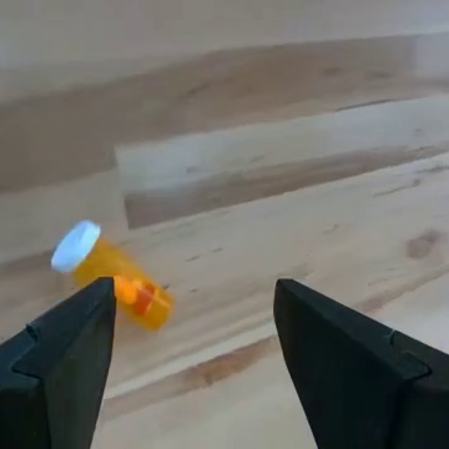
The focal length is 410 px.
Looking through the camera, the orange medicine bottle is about 20.2 centimetres away.
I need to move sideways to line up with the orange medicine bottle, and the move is 5.0 centimetres left.
